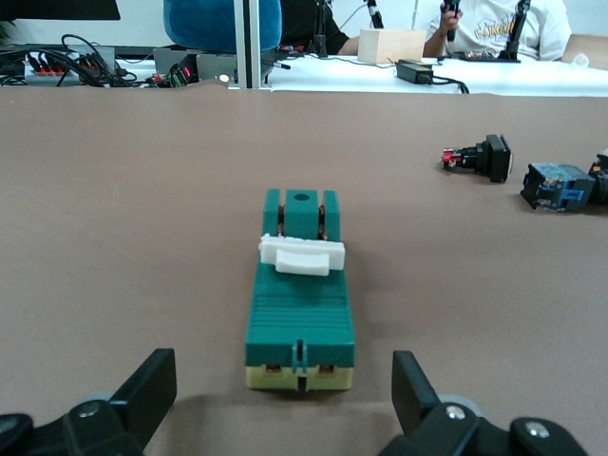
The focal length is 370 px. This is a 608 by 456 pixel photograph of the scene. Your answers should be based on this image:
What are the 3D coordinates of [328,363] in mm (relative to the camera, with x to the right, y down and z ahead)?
(8, 51, 144)

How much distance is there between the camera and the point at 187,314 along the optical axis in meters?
0.19

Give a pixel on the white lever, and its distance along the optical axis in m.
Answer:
(302, 255), 0.161 m

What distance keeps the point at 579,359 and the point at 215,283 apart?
0.19 m

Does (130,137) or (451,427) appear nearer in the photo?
(451,427)

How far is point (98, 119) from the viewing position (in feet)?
1.63

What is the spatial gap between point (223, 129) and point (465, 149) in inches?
11.34

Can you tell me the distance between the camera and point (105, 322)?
18.4cm

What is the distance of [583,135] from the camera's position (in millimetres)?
501

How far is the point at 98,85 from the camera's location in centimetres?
68.9

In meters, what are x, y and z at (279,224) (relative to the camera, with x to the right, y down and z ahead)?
(-0.015, -0.004, 0.198)

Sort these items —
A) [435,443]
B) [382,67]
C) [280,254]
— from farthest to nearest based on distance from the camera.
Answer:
1. [382,67]
2. [280,254]
3. [435,443]

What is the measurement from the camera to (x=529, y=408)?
0.495 ft

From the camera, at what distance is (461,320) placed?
0.19 meters

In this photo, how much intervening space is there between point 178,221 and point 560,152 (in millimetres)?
437

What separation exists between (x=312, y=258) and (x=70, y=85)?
30.08 inches

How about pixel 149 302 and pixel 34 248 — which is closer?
pixel 149 302

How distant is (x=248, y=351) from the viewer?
141 mm
